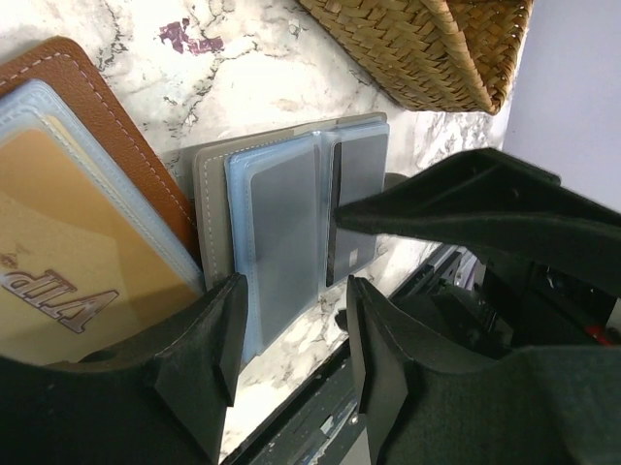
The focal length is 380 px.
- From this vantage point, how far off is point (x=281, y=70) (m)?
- approx. 0.165 meters
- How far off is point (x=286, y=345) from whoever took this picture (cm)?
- approx. 23.1 centimeters
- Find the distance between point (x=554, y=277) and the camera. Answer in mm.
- approx. 173 millimeters
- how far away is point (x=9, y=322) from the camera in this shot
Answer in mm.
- approx. 94 millimeters
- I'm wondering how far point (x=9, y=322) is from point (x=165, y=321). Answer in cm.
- approx. 3.9 centimeters
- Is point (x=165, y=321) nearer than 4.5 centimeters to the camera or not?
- no
